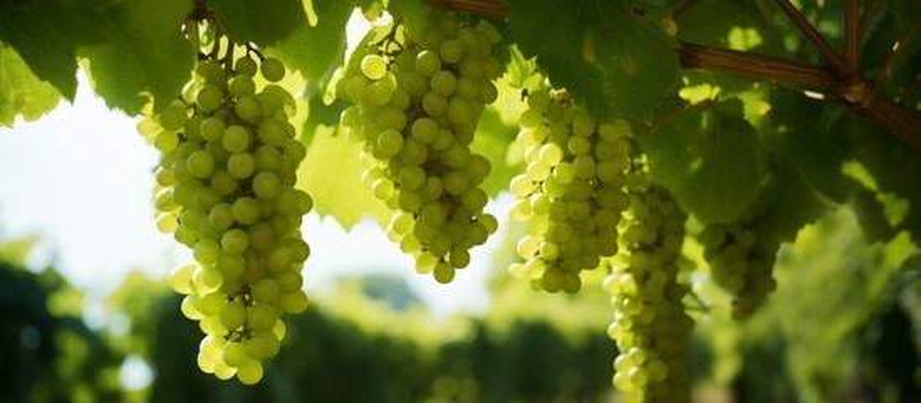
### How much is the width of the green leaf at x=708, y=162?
About 9.7 centimetres.

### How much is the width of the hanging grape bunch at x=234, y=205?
About 9.3 centimetres.

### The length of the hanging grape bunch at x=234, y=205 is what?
I'd say 21.1 centimetres.

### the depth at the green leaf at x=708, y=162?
Maybe 131.1 centimetres.

